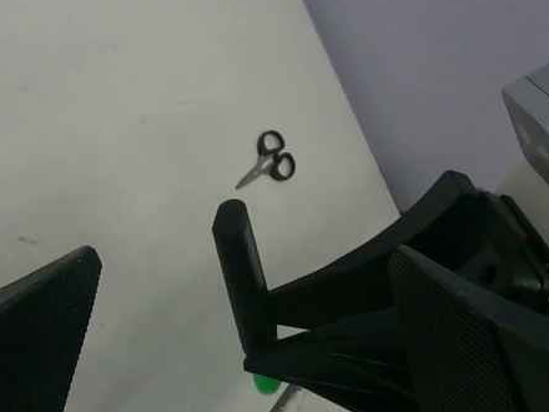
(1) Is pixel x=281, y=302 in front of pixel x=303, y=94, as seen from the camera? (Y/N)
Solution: Y
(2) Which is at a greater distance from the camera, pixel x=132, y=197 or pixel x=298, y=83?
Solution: pixel x=298, y=83
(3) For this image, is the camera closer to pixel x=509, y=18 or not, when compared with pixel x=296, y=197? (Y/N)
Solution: N
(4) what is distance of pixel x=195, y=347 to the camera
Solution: around 36.8 centimetres
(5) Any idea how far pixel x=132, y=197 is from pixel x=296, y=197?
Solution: around 23.4 centimetres
